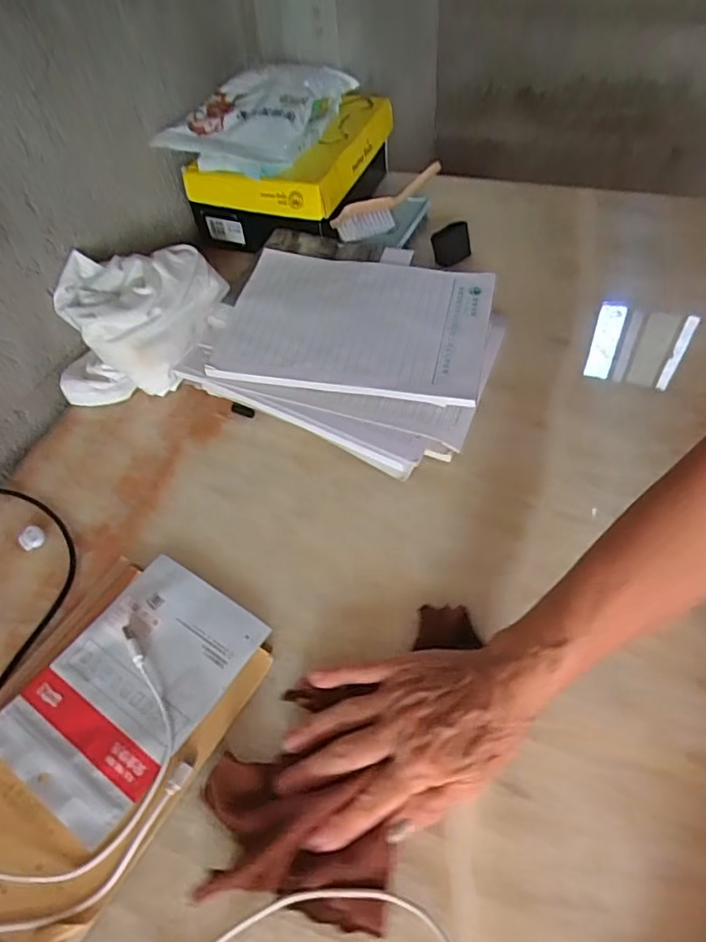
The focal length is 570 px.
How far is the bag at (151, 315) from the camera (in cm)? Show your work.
Opposite edges: (52, 294), (226, 293)
Actual size: about 18.4 cm
Size in the image = sqrt((226 - 52)^2 + (294 - 293)^2) = 174 px
Depth = focal length * actual size / size in the image = 570 * 18.4 / 174 = 60.3 cm
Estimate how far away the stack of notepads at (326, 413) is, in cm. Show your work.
Opposite edges: (221, 302), (474, 416)
Actual size: about 29.1 cm
Size in the image = sqrt((474 - 221)^2 + (416 - 302)^2) = 277 px
Depth = focal length * actual size / size in the image = 570 * 29.1 / 277 = 59.9 cm
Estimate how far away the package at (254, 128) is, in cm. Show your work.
Opposite edges: (151, 144), (359, 85)
Actual size: about 26.3 cm
Size in the image = sqrt((359 - 151)^2 + (144 - 85)^2) = 216 px
Depth = focal length * actual size / size in the image = 570 * 26.3 / 216 = 69.4 cm
